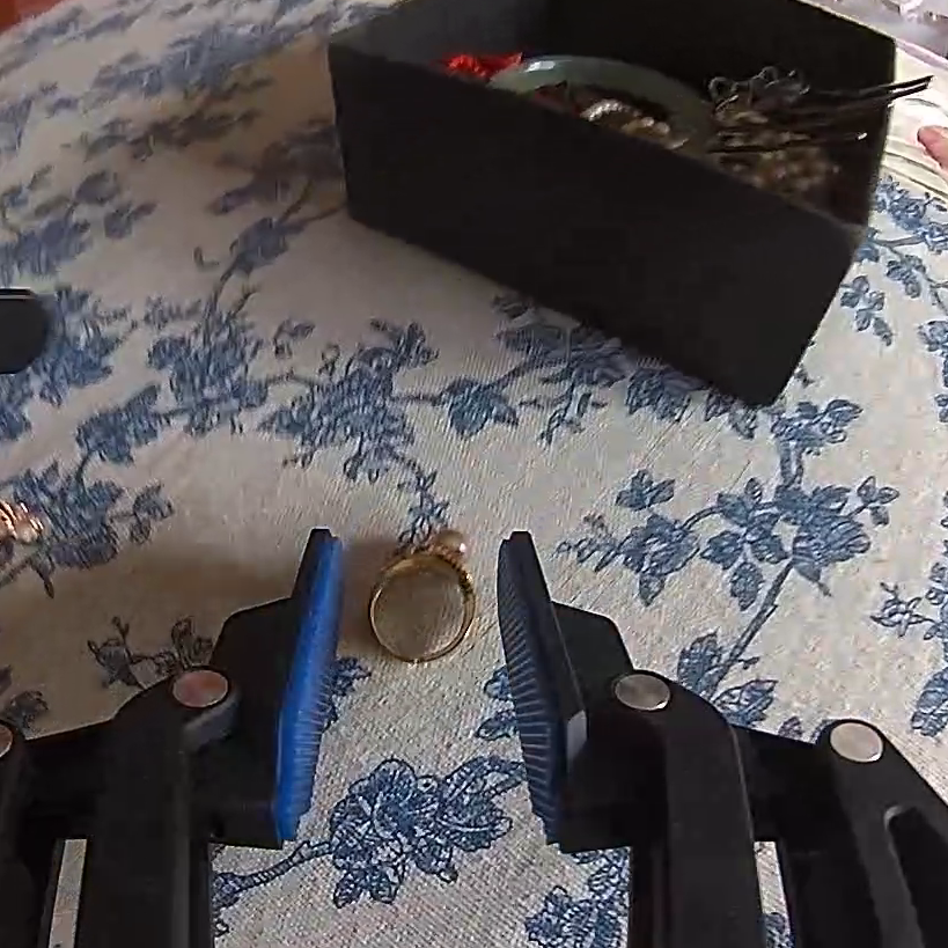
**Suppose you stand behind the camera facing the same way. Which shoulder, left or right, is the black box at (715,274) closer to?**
right

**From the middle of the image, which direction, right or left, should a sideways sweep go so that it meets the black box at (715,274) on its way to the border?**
right

